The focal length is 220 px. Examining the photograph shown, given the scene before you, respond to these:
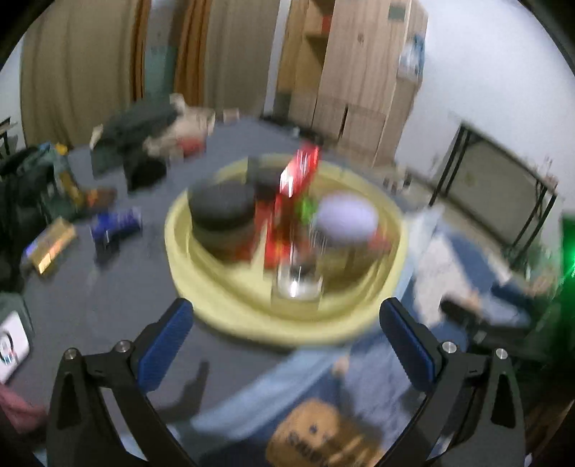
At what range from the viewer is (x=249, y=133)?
486 millimetres

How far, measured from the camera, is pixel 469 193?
1.345m

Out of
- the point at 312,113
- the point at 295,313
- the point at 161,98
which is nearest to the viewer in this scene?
the point at 295,313

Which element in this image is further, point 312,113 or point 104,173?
point 312,113

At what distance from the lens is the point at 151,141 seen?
14.56 inches

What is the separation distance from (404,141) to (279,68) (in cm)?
131.0

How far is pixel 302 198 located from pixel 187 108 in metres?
0.462

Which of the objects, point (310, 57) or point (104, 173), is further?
point (310, 57)

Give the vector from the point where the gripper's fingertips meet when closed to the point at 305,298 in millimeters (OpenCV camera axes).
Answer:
(17, 15, 44)

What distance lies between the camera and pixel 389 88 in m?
1.208

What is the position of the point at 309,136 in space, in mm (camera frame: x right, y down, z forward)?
(207, -813, 1662)

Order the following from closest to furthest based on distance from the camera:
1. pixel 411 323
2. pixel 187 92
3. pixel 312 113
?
pixel 411 323, pixel 187 92, pixel 312 113

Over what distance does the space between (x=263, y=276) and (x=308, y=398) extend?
4.66 inches

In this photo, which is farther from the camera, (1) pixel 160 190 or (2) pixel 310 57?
(2) pixel 310 57

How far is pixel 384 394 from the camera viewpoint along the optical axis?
0.131 meters

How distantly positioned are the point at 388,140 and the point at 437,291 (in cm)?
174.7

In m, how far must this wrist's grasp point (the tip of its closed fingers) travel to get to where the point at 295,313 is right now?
0.042

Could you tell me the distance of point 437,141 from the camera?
55.70 inches

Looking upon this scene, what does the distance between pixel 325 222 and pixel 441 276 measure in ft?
0.563

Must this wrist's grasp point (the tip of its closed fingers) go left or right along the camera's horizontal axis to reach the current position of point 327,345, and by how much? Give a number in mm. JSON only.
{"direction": "right", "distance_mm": 34}

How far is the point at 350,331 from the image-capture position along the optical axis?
0.477ft

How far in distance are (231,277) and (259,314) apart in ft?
0.163

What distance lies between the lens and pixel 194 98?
141.5 cm

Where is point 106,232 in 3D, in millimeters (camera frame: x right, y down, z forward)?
(-206, -5, 196)

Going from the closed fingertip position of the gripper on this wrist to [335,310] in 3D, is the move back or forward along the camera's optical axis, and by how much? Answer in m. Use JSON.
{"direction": "forward", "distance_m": 0.040}

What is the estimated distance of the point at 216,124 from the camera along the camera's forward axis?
0.529 metres

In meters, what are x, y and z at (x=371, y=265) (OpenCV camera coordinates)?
(0.088, 0.029, 0.210)
